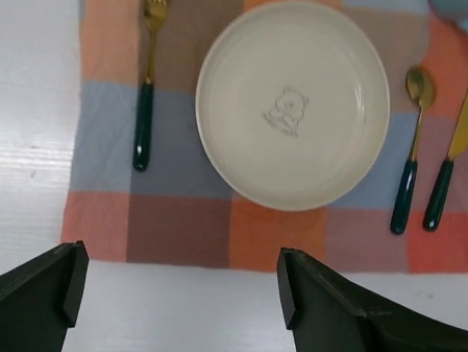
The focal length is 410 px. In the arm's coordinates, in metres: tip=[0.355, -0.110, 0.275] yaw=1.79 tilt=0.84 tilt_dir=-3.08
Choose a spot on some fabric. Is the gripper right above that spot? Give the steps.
Fabric: at (169, 214)
Where the gripper would land: (144, 211)
Offset right in the picture ≈ 0.025 m
Offset up in the picture ≈ -0.003 m
Picture right, in the arm's axes = (cos(yaw), sin(yaw)) = (cos(1.79), sin(1.79)) = (-0.217, 0.976)
Picture up, in the arm's axes = (-sin(yaw), cos(yaw)) = (-0.976, -0.217)
Move = offset right * picture right + offset up * picture up = 0.025 * (-0.217, 0.976) + (-0.003) * (-0.976, -0.217) = (-0.002, 0.025) m
New position = tip + move = (0.355, -0.110) + (-0.002, 0.025) = (0.353, -0.085) m
Distance to move = sqrt((-0.002)^2 + 0.025^2) = 0.025 m
Lined up (within 0.02 m)? 0.025 >= 0.02, so no
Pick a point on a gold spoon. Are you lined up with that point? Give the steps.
Gold spoon: at (419, 80)
Where the gripper would land: (144, 211)
Offset right in the picture ≈ 0.289 m
Offset up in the picture ≈ 0.139 m
Picture right, in the arm's axes = (cos(yaw), sin(yaw)) = (cos(1.79), sin(1.79)) = (-0.217, 0.976)
Picture up, in the arm's axes = (-sin(yaw), cos(yaw)) = (-0.976, -0.217)
Move = offset right * picture right + offset up * picture up = 0.289 * (-0.217, 0.976) + 0.139 * (-0.976, -0.217) = (-0.198, 0.252) m
New position = tip + move = (0.355, -0.110) + (-0.198, 0.252) = (0.157, 0.142) m
Distance to move = sqrt((-0.198)^2 + 0.252^2) = 0.320 m
Lined up (within 0.02 m)? 0.320 >= 0.02, so no
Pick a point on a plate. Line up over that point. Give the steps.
Plate: at (294, 101)
Where the gripper would land: (144, 211)
Offset right in the picture ≈ 0.150 m
Offset up in the picture ≈ 0.111 m
Picture right, in the arm's axes = (cos(yaw), sin(yaw)) = (cos(1.79), sin(1.79)) = (-0.217, 0.976)
Picture up, in the arm's axes = (-sin(yaw), cos(yaw)) = (-0.976, -0.217)
Move = offset right * picture right + offset up * picture up = 0.150 * (-0.217, 0.976) + 0.111 * (-0.976, -0.217) = (-0.141, 0.122) m
New position = tip + move = (0.355, -0.110) + (-0.141, 0.122) = (0.214, 0.012) m
Distance to move = sqrt((-0.141)^2 + 0.122^2) = 0.186 m
Lined up already (within 0.02 m)? 0.186 >= 0.02, so no
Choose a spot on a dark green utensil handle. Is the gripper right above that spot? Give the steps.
Dark green utensil handle: at (438, 198)
Where the gripper would land: (144, 211)
Offset right in the picture ≈ 0.320 m
Offset up in the picture ≈ 0.014 m
Picture right, in the arm's axes = (cos(yaw), sin(yaw)) = (cos(1.79), sin(1.79)) = (-0.217, 0.976)
Picture up, in the arm's axes = (-sin(yaw), cos(yaw)) = (-0.976, -0.217)
Move = offset right * picture right + offset up * picture up = 0.320 * (-0.217, 0.976) + 0.014 * (-0.976, -0.217) = (-0.083, 0.309) m
New position = tip + move = (0.355, -0.110) + (-0.083, 0.309) = (0.272, 0.199) m
Distance to move = sqrt((-0.083)^2 + 0.309^2) = 0.320 m
Lined up (within 0.02 m)? 0.320 >= 0.02, so no
